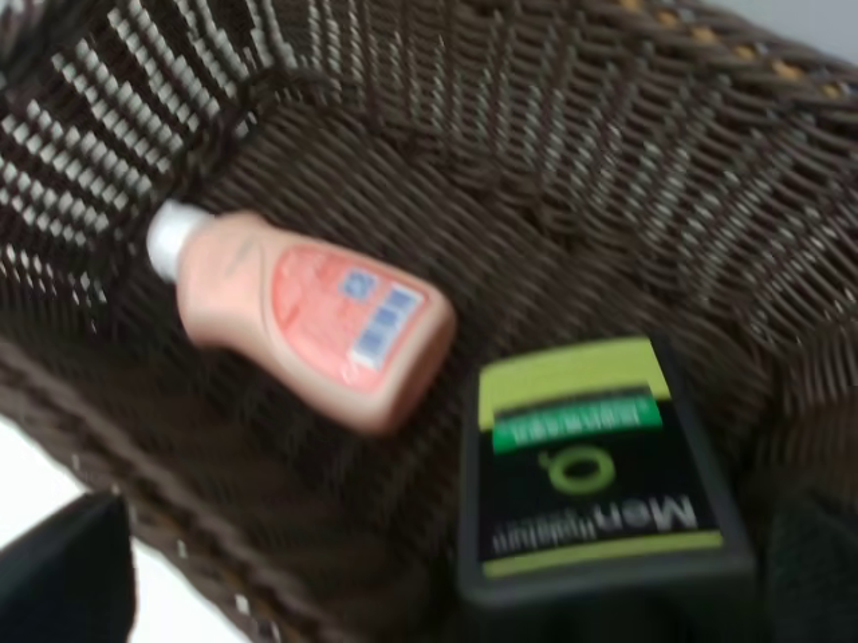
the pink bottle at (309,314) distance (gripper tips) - 143 millimetres
